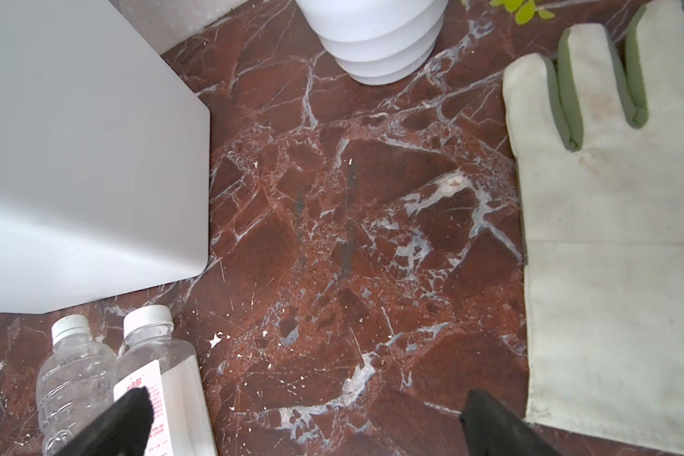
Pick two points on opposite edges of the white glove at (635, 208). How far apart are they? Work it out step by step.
Physical size ~ 24.4 cm
Edge pixels: (635, 18), (635, 443)
Apparent size = 443 - 18 = 425 px
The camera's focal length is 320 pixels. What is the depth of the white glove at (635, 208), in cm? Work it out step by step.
Depth = focal length * physical size / apparent size = 320 * 24.4 / 425 = 18.4 cm
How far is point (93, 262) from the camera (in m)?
0.237
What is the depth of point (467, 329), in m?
0.215
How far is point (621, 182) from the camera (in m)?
0.194
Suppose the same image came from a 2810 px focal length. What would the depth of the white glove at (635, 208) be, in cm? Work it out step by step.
Depth = focal length * physical size / apparent size = 2810 * 24.4 / 425 = 161.3 cm
